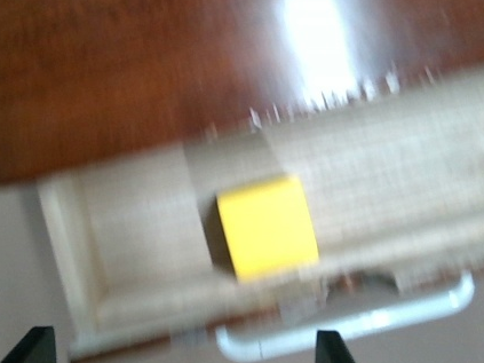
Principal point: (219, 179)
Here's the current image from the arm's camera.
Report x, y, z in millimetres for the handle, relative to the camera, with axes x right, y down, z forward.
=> (103, 84, 278)
